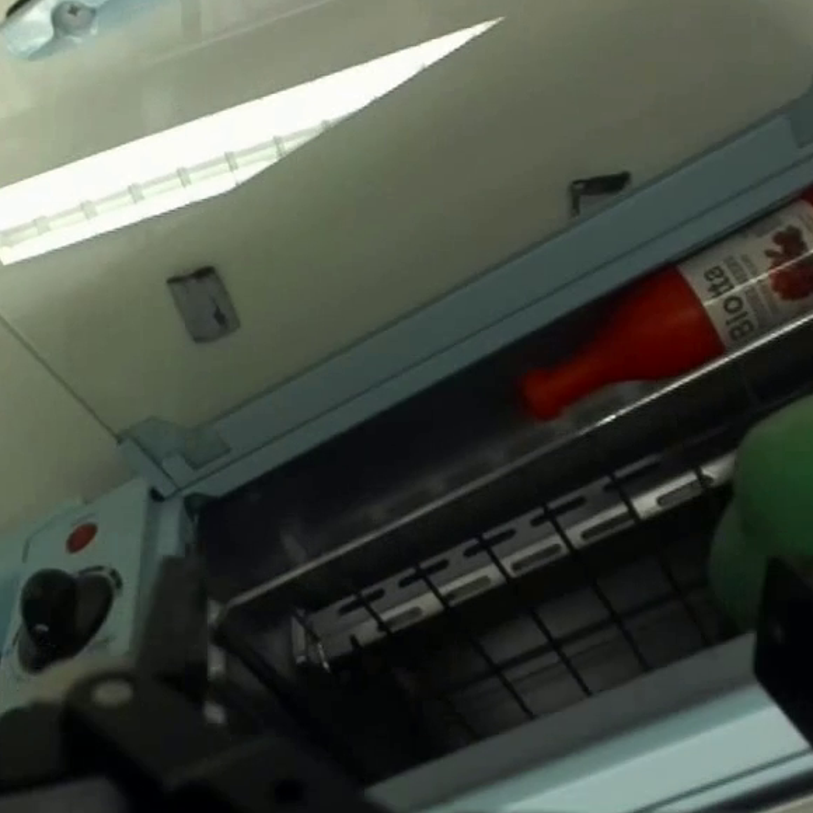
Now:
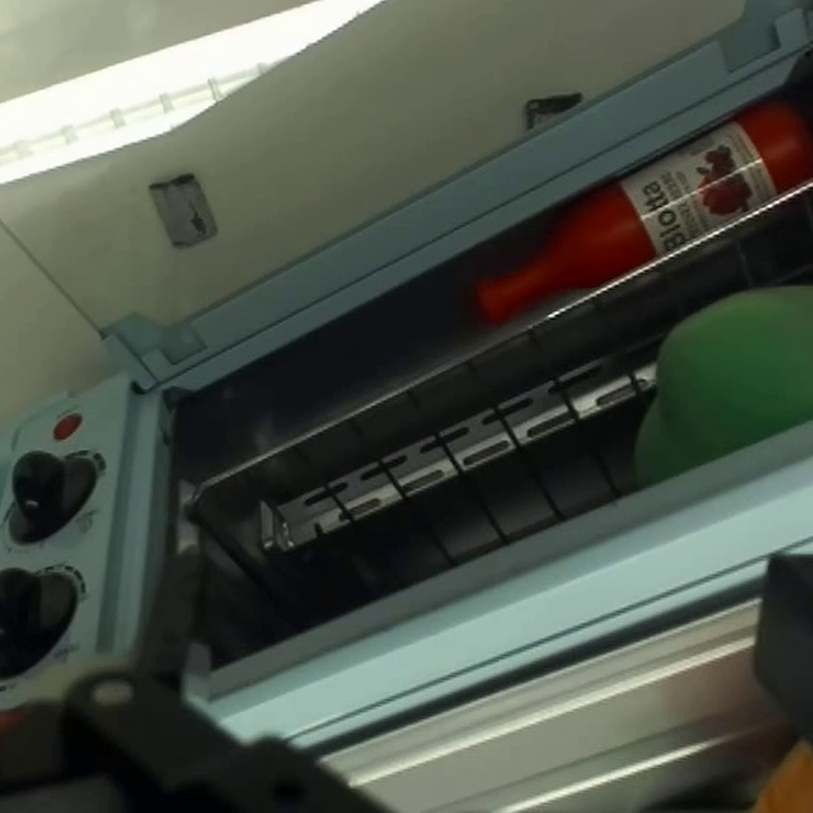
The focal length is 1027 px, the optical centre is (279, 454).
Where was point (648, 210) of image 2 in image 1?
[711, 297]
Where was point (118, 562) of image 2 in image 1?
hidden
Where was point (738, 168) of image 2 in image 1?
[810, 250]
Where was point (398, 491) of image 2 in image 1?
[440, 600]
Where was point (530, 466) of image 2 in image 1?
[585, 567]
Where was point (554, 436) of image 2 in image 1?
[611, 538]
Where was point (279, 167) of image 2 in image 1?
[304, 256]
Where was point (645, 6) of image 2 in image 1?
[695, 78]
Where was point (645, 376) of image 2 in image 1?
[713, 471]
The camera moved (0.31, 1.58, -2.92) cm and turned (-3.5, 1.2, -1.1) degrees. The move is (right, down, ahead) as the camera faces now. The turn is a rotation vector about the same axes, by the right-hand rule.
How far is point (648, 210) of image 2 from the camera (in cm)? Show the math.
Same point in image 1: (711, 297)
Lens distortion: small
With the camera's turn undone = (711, 297) rotated by (3.5, -1.2, 1.1) degrees = (694, 242)
Shift in x = 694 - 648 = 46 px
Pixels from centre = 694 - 279 = 415 px
Depth = (focal length * move right - pixels from centre * move ahead) / shift = (1027 * 0.31 - 415 * (-2.92)) / 46 = (318.37 - (-1211.8)) / 46 = 1530.17 / 46 = 33.3 cm
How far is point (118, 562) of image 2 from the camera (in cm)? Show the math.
Same point in image 1: hidden, so can't triangulate
Estimated depth ≈ 30.8 cm
